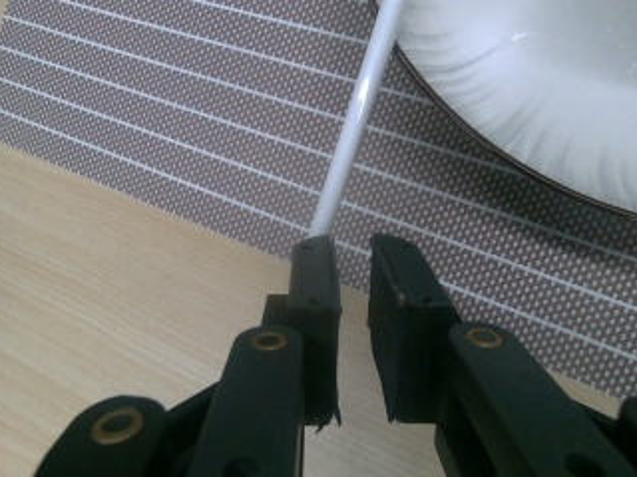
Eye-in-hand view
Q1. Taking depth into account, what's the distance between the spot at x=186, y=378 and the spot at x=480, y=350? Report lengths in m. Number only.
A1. 0.123

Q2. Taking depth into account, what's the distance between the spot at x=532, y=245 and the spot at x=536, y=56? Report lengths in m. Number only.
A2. 0.054

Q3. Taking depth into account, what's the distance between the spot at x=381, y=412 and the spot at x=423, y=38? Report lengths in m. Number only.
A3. 0.112

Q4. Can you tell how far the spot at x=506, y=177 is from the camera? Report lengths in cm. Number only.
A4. 13.1

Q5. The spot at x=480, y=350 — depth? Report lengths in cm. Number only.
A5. 6.6

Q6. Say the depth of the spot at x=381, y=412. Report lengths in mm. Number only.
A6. 140

